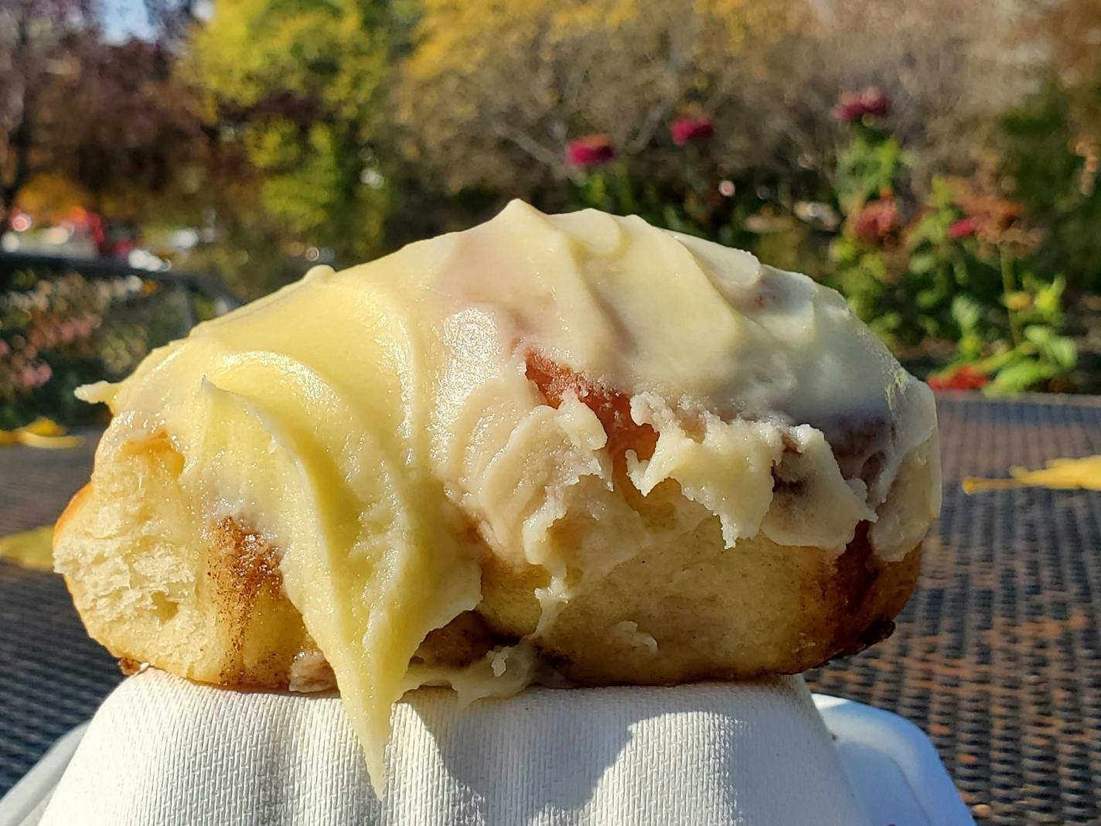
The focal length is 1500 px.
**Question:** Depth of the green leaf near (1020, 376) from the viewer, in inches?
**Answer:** 63.9

